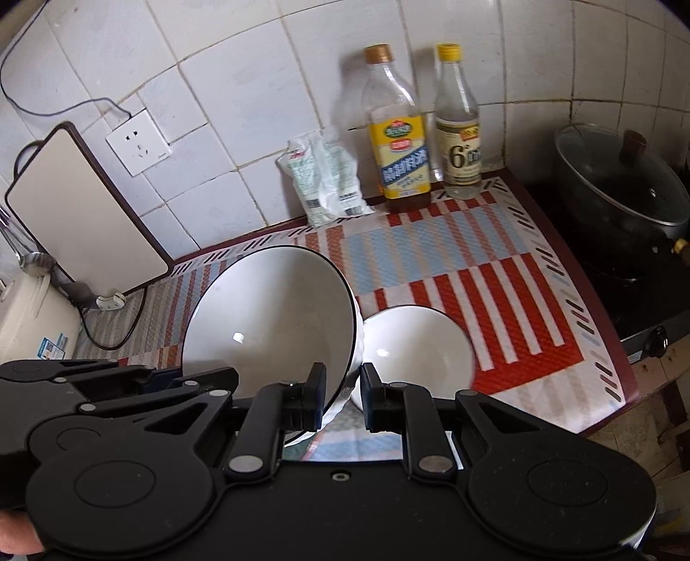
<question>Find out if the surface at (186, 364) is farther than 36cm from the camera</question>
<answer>No.</answer>
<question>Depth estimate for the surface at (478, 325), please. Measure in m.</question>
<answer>0.358</answer>
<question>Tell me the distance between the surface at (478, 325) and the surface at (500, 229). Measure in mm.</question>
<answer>169</answer>
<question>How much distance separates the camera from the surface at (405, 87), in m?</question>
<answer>0.350</answer>
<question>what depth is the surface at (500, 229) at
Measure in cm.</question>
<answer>42.8</answer>
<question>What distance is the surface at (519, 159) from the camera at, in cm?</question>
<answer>49.0</answer>
